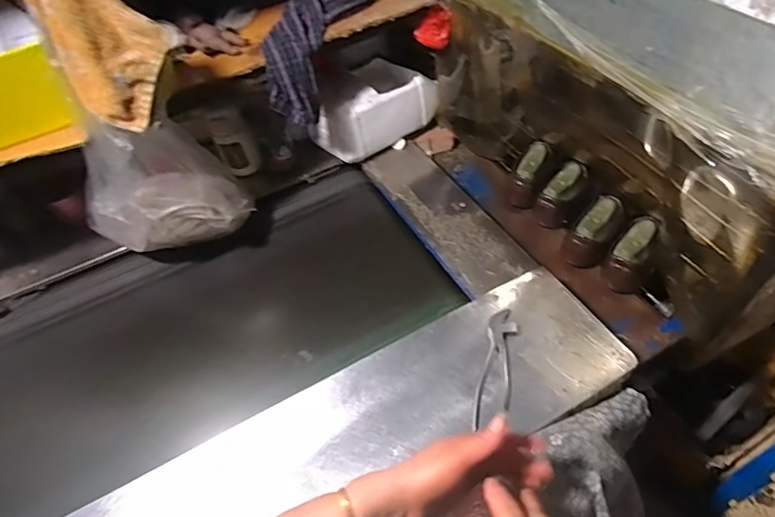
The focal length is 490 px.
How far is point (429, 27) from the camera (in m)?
0.883
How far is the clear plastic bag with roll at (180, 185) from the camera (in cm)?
80.2
